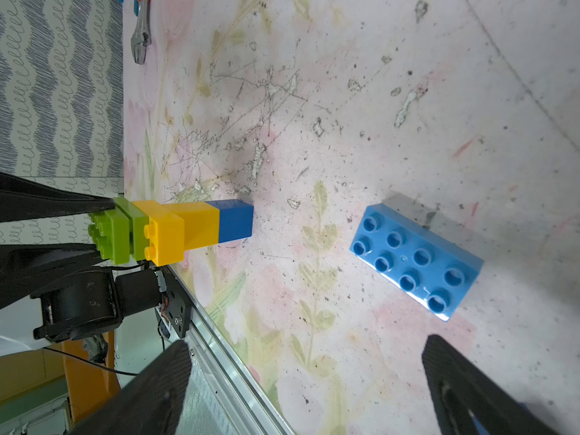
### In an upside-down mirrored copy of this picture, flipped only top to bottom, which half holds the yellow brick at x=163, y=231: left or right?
left

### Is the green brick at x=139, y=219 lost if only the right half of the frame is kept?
yes

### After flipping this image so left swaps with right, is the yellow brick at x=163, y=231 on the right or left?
right

